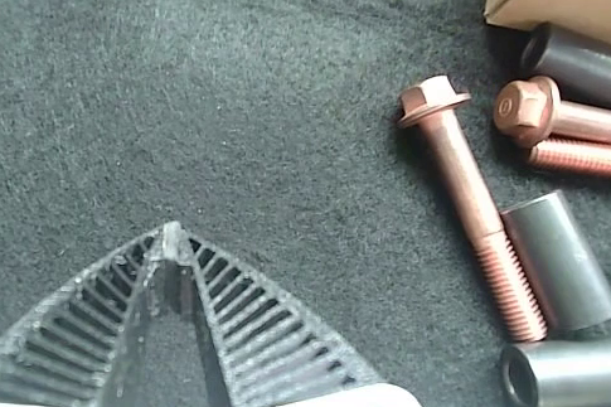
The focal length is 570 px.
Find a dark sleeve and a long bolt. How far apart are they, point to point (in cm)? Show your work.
Dark sleeve: pixel (561, 261), depth ~ 15.0 cm
Long bolt: pixel (469, 204), depth ~ 15.8 cm
Offset in the image plane ~ 2.5 cm
Depth offset = 15.8 - 15.0 = 0.8 cm
Straight-line distance = sqrt(offset in the image plane**2 + depth offset**2) = sqrt(2.5**2 + 0.8**2) = 2.6 cm
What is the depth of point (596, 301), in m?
0.149
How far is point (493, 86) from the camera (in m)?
0.171
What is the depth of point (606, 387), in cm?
14.4
